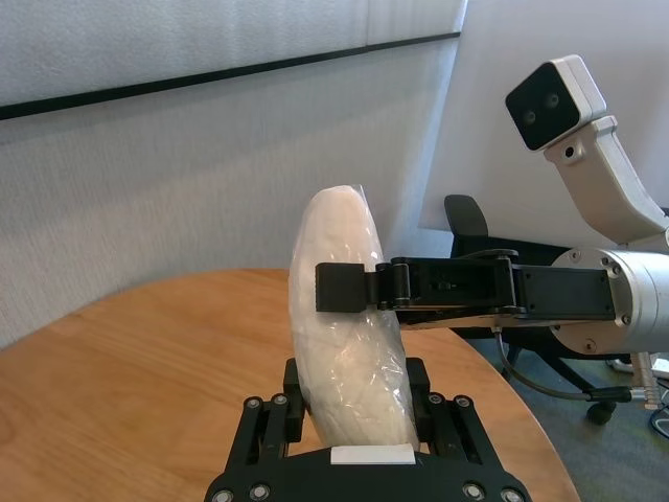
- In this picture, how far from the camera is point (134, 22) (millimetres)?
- roughly 423 mm
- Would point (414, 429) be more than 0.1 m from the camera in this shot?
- yes
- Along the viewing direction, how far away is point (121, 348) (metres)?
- roughly 0.456 m
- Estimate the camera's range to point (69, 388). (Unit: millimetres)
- roughly 409 mm
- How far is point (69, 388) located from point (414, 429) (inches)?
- roughly 15.9 in
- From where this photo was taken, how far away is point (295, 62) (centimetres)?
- roughly 62.4 cm
